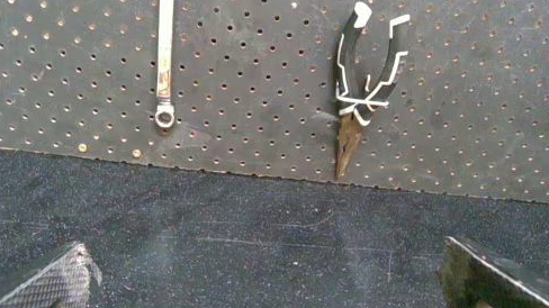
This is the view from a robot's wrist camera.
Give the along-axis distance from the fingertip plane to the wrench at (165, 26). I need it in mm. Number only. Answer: 244
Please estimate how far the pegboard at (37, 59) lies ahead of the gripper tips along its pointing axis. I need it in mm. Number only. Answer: 233
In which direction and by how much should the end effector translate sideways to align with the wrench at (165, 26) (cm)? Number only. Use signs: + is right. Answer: -9.3
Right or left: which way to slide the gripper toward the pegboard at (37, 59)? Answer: left
